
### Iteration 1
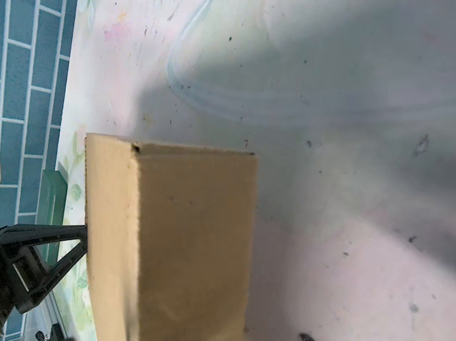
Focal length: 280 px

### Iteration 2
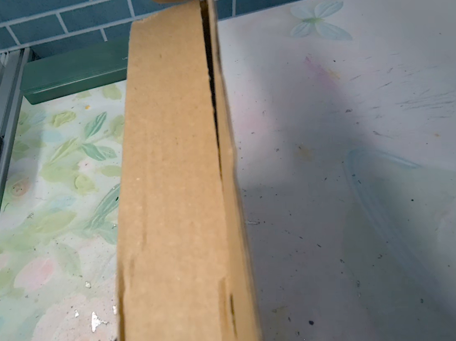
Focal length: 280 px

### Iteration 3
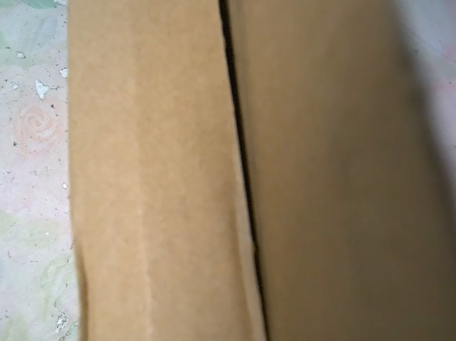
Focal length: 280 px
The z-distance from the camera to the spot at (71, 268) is 174mm.
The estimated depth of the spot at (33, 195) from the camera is 182mm.
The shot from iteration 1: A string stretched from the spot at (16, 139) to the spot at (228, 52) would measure 493mm.
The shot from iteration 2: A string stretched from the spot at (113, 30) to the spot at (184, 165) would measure 530mm.
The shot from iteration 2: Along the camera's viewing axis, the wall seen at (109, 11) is 493mm out.
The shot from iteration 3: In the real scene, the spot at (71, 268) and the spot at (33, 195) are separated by 58mm, point to point.
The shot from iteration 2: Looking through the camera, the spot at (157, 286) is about 77mm away.
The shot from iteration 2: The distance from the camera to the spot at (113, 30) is 519mm.
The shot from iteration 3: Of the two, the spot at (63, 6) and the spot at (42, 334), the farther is the spot at (63, 6).
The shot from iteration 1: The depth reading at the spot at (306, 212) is 162mm.
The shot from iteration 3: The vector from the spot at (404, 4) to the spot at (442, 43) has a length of 46mm.
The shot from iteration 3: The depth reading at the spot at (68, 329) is 163mm.
